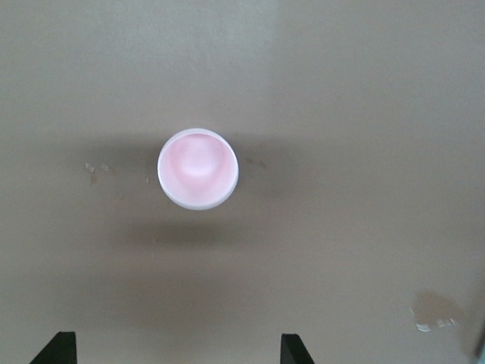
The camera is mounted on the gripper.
> Printed on a clear overhead transparency and flipped over, which side of the pink cup would the wet stain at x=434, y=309 show up on, left or right?
Left.
> To help a person at the camera spot the pink cup, should I tell them it's right or left of the wet stain?
Left.
